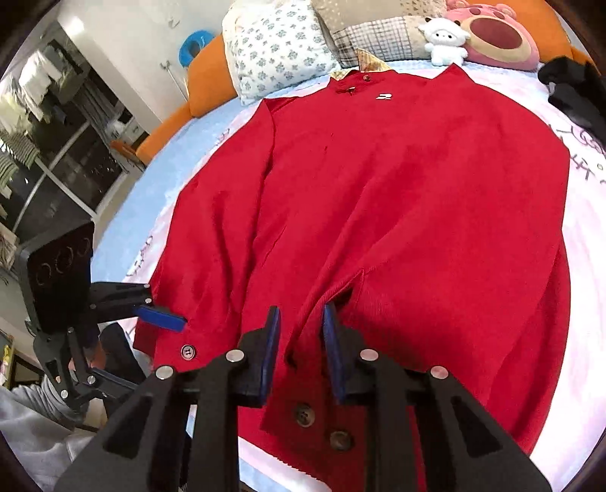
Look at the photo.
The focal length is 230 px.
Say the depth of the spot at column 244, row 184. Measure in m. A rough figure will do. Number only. 0.29
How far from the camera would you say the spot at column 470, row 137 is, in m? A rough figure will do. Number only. 0.17
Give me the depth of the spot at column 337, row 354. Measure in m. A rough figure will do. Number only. 0.08
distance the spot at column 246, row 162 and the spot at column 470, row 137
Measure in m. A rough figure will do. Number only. 0.31
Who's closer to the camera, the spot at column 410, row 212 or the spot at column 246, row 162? spot at column 410, row 212
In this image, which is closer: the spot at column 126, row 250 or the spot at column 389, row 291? spot at column 389, row 291
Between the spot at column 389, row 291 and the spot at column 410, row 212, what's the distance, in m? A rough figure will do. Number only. 0.06
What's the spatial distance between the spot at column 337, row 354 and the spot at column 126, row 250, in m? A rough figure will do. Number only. 0.70
